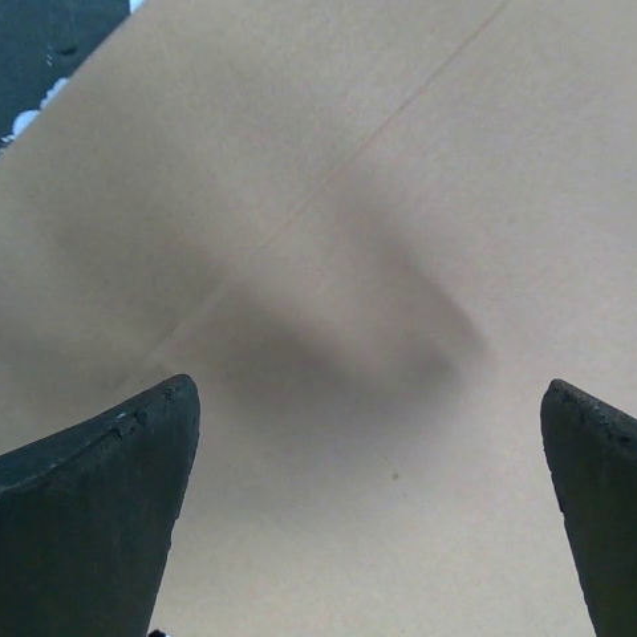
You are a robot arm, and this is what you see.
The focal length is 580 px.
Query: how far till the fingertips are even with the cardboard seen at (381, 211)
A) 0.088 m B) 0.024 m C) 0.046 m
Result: C) 0.046 m
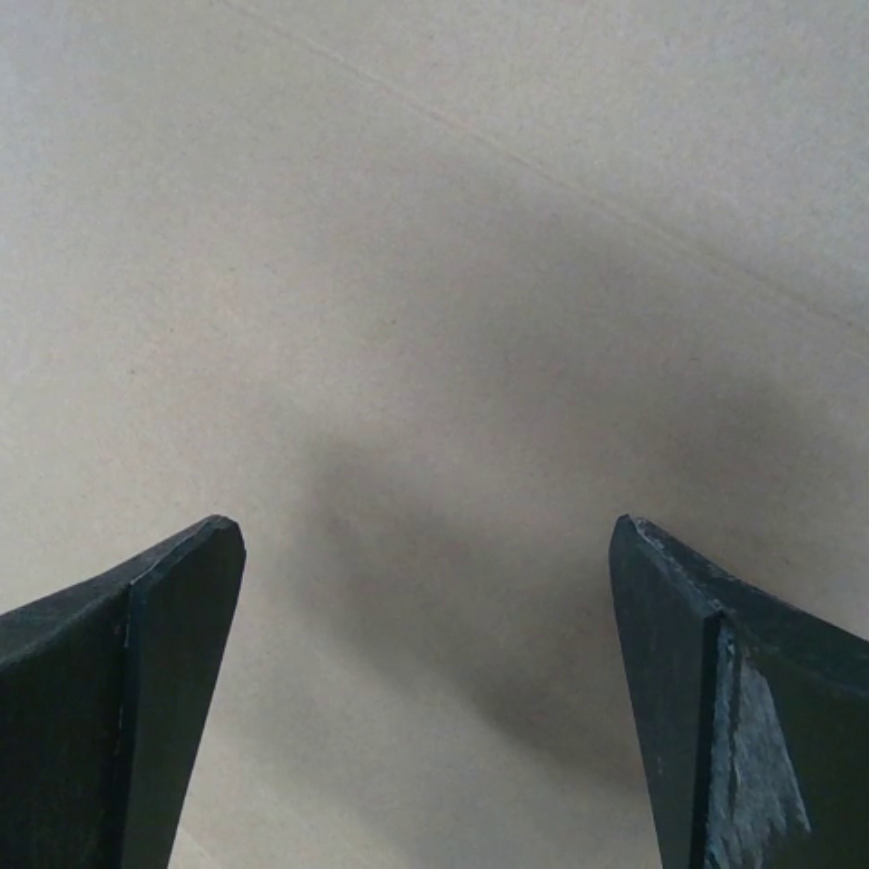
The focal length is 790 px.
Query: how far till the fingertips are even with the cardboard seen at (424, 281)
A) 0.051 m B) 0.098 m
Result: A) 0.051 m
